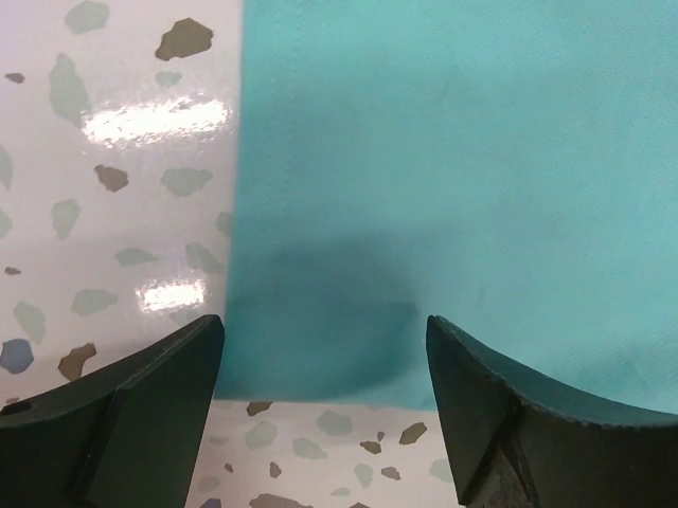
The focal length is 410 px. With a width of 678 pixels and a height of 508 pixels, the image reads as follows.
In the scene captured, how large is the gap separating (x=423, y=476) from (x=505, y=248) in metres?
0.112

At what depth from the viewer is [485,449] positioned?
9.0 cm

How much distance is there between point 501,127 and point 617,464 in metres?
0.122

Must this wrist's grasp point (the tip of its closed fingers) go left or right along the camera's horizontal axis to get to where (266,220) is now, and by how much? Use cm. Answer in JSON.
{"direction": "left", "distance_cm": 2.1}

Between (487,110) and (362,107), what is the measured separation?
0.145ft

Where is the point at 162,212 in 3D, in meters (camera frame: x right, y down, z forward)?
(-0.065, -0.016, 0.147)

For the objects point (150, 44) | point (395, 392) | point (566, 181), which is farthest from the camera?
point (395, 392)

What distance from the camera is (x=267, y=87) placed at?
137mm

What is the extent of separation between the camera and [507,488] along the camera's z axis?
0.078m

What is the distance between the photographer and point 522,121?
147 millimetres

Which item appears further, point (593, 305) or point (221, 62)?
point (593, 305)

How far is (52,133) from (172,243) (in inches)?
2.06

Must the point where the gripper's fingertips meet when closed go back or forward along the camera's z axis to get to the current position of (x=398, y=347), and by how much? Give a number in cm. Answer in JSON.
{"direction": "forward", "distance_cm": 2.0}

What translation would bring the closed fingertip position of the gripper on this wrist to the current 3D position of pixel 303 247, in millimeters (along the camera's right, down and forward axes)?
(-8, -28, 6)

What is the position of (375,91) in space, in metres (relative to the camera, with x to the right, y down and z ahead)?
(0.010, -0.057, 0.140)

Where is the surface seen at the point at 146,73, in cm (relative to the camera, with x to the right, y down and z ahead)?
(-6.5, -6.0, 13.4)

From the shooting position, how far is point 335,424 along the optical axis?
0.177m

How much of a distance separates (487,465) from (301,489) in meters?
0.125

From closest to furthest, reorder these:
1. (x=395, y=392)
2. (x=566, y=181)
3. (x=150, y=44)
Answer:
1. (x=150, y=44)
2. (x=566, y=181)
3. (x=395, y=392)

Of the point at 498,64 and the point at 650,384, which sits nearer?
the point at 498,64

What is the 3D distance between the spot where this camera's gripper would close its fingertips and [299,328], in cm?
1.8

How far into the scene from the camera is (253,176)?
0.145m

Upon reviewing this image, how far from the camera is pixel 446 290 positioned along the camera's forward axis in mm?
163

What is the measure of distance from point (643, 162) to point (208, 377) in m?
0.175

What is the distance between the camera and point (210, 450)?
0.577 feet

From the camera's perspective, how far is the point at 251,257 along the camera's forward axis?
0.504 feet

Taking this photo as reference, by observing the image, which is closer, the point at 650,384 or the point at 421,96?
the point at 421,96
